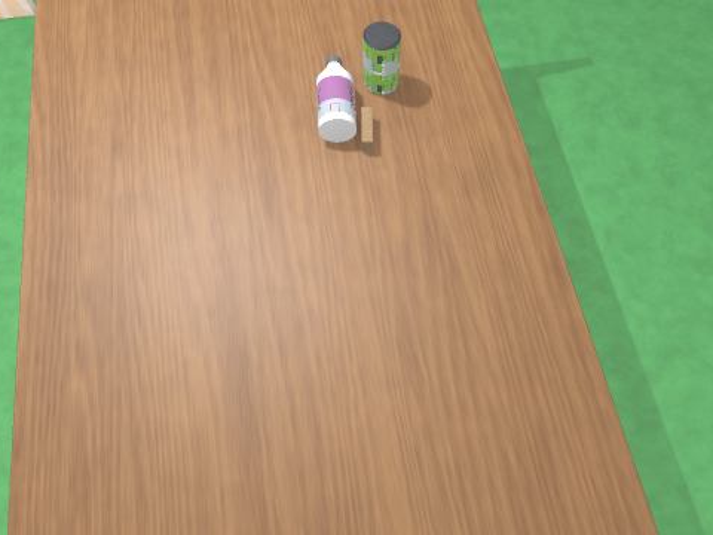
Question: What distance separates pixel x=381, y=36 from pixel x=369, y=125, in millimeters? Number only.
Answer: 151

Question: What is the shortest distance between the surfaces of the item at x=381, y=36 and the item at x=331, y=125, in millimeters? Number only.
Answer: 25

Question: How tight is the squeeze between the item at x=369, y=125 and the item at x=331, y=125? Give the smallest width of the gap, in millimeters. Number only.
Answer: 9

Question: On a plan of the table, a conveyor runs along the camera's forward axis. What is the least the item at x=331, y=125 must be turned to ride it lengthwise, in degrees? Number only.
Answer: 1

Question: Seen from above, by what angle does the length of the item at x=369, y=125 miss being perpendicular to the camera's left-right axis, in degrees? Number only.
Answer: 2

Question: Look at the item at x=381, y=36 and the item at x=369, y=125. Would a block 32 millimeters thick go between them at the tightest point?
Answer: yes

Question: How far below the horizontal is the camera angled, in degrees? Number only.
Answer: 65

